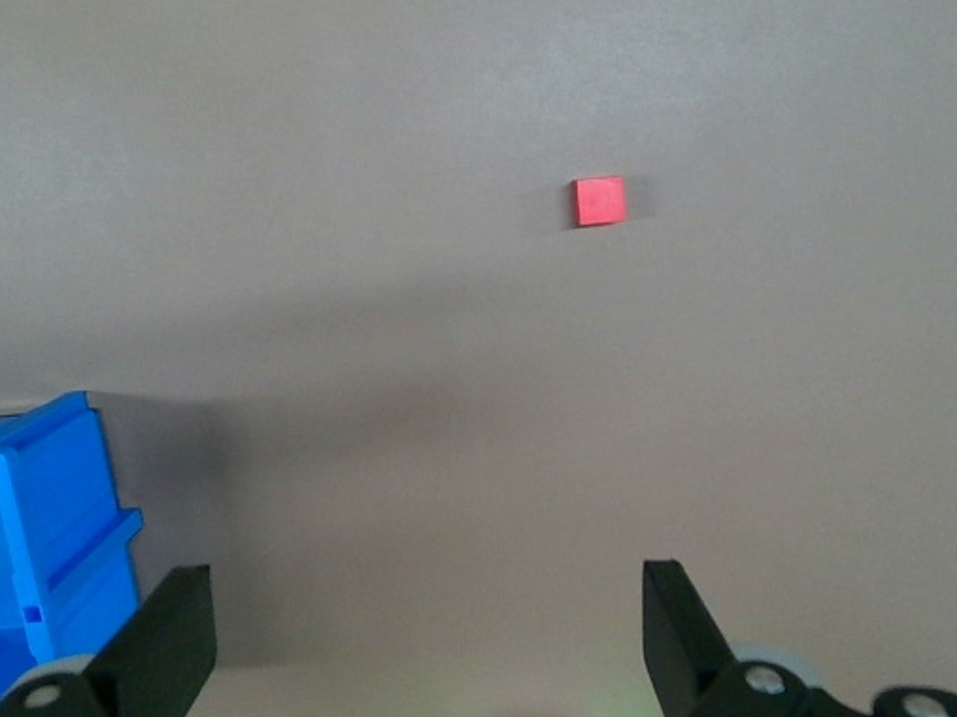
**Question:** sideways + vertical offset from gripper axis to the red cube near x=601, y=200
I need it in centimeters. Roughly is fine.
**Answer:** 11 cm right, 10 cm up

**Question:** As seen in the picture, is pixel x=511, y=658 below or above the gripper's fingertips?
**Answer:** below

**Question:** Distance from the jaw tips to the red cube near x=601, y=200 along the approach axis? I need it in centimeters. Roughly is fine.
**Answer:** 41 cm

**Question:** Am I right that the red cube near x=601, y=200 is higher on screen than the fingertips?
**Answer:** yes

